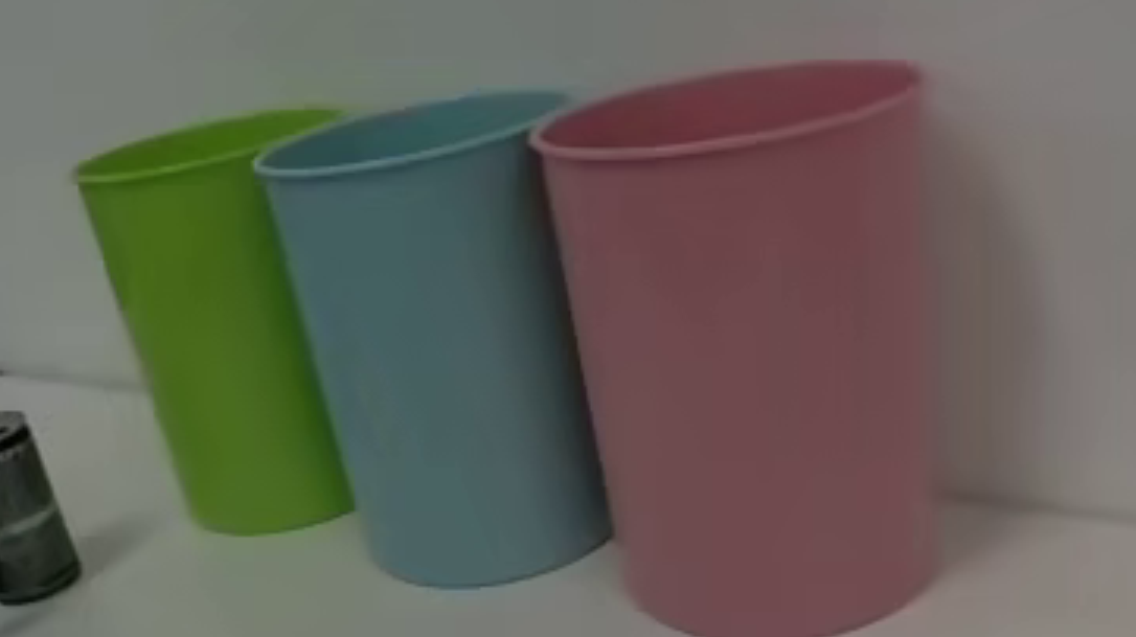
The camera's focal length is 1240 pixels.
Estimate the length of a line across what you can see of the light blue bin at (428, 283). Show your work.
Real size ≈ 25.2 cm
Edge pixels: (405, 110), (488, 583)
Size in pixels = √((488 - 405)² + (583 - 110)²) = 480 px
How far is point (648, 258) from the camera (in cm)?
44.9
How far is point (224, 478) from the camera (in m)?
0.703
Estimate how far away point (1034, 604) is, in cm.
50.2
